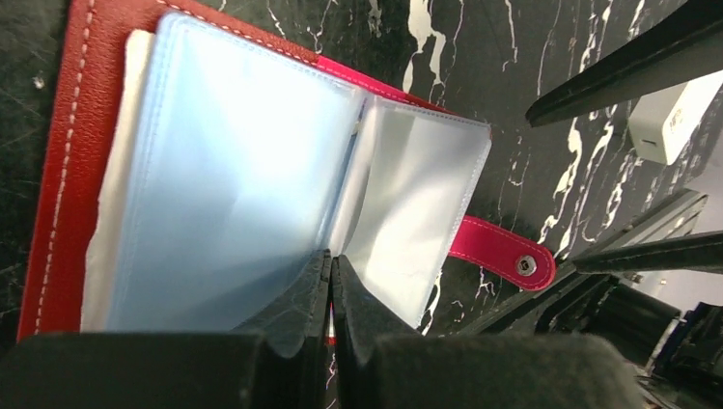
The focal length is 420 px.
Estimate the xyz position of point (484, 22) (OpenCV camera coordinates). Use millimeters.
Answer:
(48, -71, 166)

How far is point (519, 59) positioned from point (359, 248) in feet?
0.373

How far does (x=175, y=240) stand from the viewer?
4.19 inches

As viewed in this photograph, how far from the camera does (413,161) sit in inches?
6.17

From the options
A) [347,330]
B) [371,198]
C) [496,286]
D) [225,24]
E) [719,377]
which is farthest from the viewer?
[719,377]

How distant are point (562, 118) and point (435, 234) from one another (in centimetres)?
7.0

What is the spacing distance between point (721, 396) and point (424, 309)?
11.83 inches

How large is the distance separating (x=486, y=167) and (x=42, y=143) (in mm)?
177

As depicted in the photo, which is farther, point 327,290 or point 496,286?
point 496,286

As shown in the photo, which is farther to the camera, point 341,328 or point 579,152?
point 579,152

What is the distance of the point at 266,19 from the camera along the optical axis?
109 millimetres

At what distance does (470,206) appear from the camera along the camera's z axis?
21.1 cm

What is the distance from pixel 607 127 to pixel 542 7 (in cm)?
13.5

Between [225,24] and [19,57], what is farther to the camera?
[225,24]

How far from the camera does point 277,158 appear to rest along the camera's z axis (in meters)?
0.118

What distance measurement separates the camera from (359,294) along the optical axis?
0.101 m

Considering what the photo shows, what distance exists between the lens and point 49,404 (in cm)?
2.8

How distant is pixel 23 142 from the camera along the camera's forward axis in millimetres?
84

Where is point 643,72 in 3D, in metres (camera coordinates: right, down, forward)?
(0.077, -0.036, 0.119)

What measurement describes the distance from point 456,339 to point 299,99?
95 millimetres

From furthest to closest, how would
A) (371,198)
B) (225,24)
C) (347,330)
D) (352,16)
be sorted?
(371,198)
(352,16)
(225,24)
(347,330)

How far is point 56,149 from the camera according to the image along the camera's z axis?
0.087 metres

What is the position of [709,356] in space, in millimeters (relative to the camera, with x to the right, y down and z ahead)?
(277, 122, 344)
